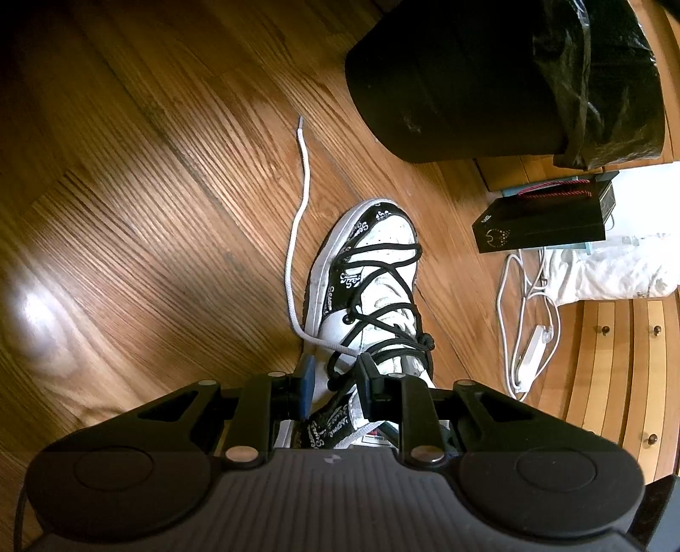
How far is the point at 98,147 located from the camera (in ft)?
0.527

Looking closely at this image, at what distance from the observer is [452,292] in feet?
1.460

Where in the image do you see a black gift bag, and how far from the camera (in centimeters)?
(540, 225), 40.8 centimeters

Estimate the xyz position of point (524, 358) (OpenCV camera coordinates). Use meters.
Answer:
(0.459, 0.178, 0.662)

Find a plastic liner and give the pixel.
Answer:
[615, 88]

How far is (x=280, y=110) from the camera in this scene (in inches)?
10.33

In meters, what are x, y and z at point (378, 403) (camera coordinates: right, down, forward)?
(0.015, 0.042, 0.106)

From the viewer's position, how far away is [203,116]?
8.41 inches

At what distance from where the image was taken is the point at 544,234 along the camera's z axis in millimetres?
410

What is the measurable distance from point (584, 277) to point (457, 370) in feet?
2.025

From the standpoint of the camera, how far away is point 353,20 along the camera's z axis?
1.112 feet

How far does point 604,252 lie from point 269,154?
92.7cm

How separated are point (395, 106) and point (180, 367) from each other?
1.041ft

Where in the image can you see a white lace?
(306, 185)

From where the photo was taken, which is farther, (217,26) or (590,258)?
(590,258)

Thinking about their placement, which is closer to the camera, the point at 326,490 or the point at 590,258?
the point at 326,490

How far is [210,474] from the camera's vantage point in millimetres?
52

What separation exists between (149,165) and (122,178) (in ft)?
0.075

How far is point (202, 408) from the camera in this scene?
83mm

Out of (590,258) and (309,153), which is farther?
(590,258)
